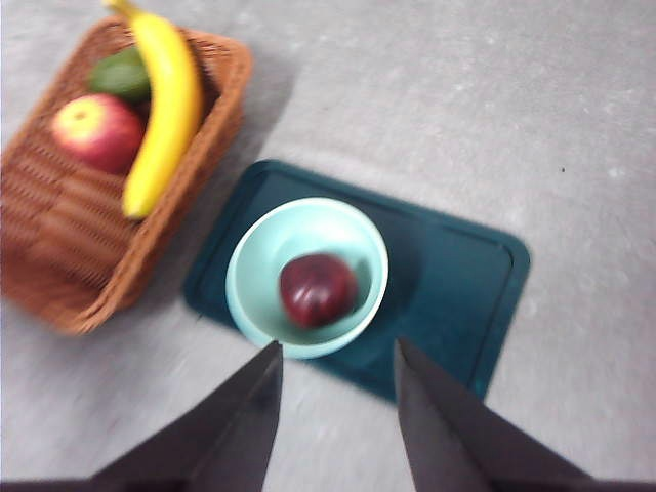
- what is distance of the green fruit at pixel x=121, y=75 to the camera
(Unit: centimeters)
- roughly 43.8 cm
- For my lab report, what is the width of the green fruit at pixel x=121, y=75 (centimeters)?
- roughly 5.9 cm
